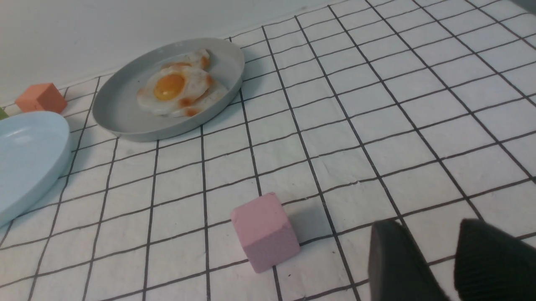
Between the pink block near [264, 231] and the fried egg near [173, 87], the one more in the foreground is the pink block.
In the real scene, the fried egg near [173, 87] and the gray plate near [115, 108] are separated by 8.3 cm, point to point.
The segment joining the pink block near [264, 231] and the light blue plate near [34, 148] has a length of 34.0 cm.
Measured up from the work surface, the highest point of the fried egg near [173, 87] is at 2.7 cm.
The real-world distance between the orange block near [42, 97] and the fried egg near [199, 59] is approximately 19.9 cm.
